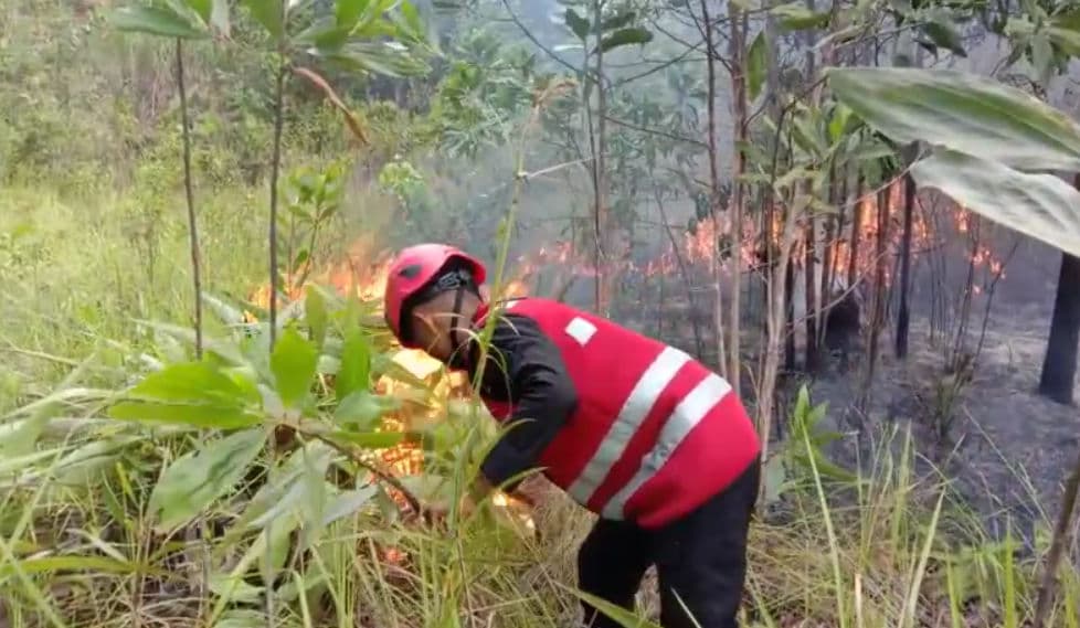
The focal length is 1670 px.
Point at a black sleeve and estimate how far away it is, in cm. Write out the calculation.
Pixel: (529, 394)
Edge pixels: (511, 489), (529, 319)
Size in pixels = √((529 − 511)² + (489 − 319)²) = 171 px
Real size ≈ 40.1 cm
Depth = focal length × real size / size in pixels = 1670 × 40.1 / 171 = 391.6 cm
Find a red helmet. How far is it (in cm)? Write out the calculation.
Pixel: (420, 275)
Edge pixels: (384, 304), (457, 248)
Size in pixels = √((457 − 384)² + (304 − 248)²) = 92 px
Real size ≈ 22.3 cm
Depth = focal length × real size / size in pixels = 1670 × 22.3 / 92 = 404.8 cm
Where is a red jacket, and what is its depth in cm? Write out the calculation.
Pixel: (634, 419)
Edge pixels: (482, 314), (720, 490)
Size in pixels = √((720 − 482)² + (490 − 314)²) = 296 px
Real size ≈ 73.3 cm
Depth = focal length × real size / size in pixels = 1670 × 73.3 / 296 = 413.6 cm
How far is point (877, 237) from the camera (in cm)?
570.9
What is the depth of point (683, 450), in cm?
409.7
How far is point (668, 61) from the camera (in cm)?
594.1
